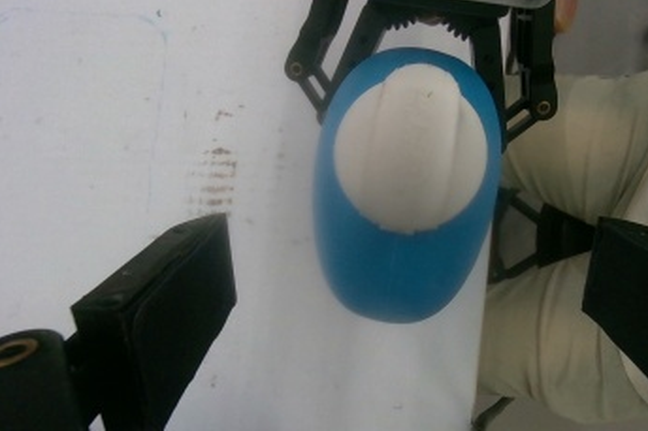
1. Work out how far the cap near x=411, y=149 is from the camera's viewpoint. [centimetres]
Approx. 9.1 cm.
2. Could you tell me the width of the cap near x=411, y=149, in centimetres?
Approx. 3.6 cm.
